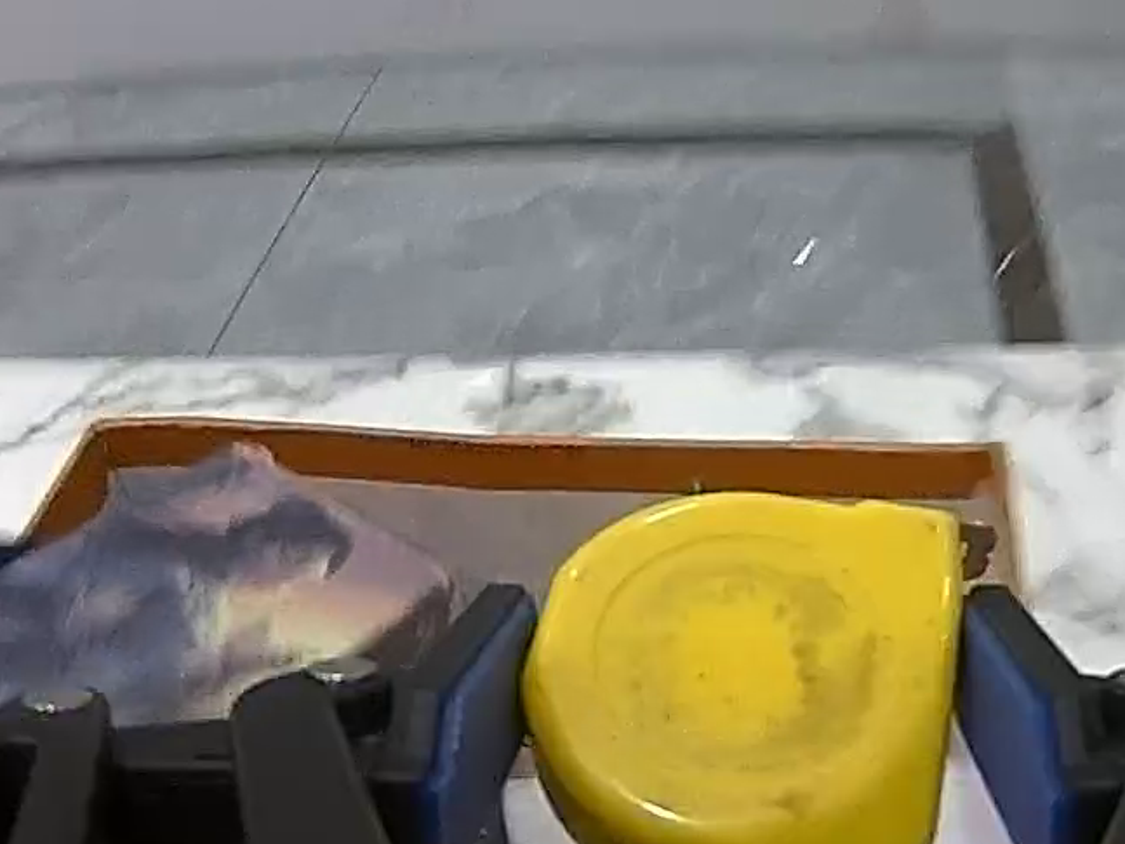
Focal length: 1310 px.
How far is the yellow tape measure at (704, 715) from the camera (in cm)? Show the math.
True size ≈ 3.9 cm
Edges: (522, 705), (956, 731)
Apparent size = √((956 − 522)² + (731 − 705)²) = 435 px
Distance = focal length × true size ÷ apparent size = 1310 × 3.9 ÷ 435 = 11.7 cm
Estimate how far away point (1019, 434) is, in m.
0.42
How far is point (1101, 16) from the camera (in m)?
1.50
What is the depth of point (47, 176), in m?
1.41
